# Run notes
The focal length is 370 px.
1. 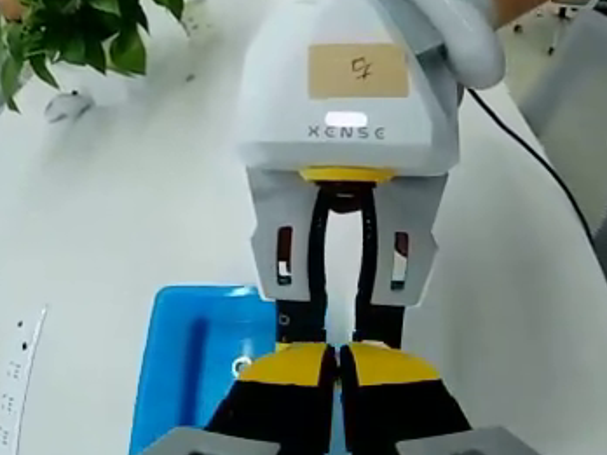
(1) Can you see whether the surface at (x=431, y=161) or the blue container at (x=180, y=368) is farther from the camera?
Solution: blue container at (x=180, y=368)
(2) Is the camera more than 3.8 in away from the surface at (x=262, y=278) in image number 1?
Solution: Yep.
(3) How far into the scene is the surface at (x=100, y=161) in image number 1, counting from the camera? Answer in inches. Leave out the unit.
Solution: 19.2
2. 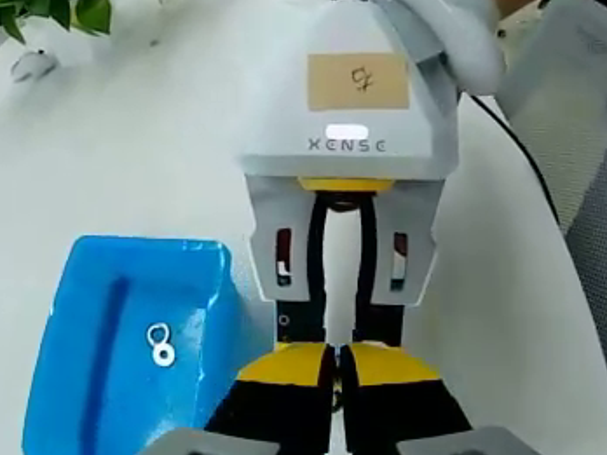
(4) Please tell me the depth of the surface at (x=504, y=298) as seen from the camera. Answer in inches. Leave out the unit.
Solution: 9.2
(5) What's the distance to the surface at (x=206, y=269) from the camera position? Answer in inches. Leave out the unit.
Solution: 9.4
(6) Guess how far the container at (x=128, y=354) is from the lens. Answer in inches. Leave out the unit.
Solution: 9.2
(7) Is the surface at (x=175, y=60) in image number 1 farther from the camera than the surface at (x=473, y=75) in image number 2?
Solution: Yep.
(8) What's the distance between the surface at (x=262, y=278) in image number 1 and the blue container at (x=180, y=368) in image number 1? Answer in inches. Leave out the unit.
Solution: 6.4
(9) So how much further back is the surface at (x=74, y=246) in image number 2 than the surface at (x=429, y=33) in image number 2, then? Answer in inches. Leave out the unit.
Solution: 5.6
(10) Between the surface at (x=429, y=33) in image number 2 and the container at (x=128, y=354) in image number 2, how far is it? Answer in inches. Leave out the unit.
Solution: 10.3
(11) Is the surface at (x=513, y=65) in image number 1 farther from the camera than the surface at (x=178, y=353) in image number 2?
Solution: Yep.
